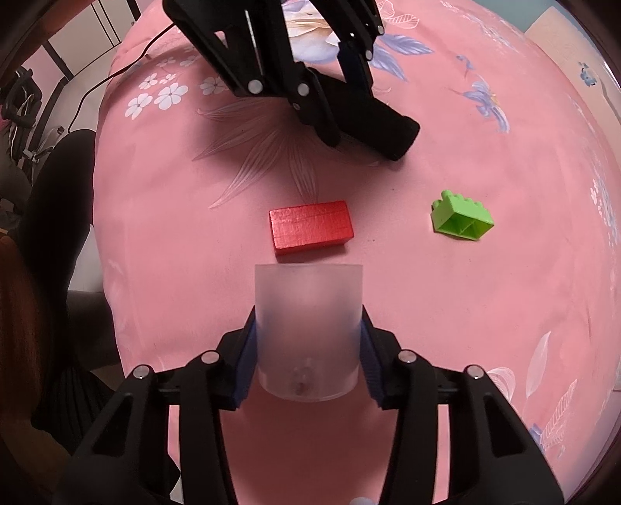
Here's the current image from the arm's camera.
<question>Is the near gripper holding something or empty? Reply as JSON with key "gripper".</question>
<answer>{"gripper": "holding something"}</answer>
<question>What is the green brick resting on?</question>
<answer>the pink cloth</answer>
<question>Please tell me the depth of the red block at x=310, y=227 as seen from the camera. Roughly is fine.</question>
<answer>11 cm</answer>
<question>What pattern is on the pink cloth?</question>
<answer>flowers and leaves</answer>
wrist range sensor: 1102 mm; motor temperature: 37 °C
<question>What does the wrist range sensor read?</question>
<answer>1102 mm</answer>
<question>is the camera less than 6 cm away from the green brick at x=461, y=218
Write 1 for yes and 0 for no.</question>
<answer>0</answer>
